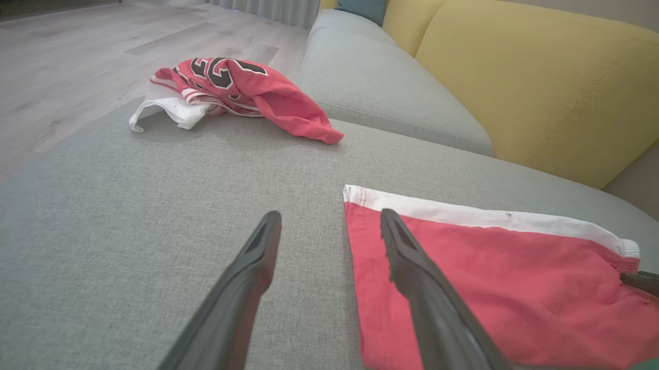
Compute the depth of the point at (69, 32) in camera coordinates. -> 1384 millimeters
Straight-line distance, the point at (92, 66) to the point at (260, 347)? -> 1630 millimeters
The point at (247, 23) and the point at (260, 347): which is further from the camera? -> the point at (247, 23)
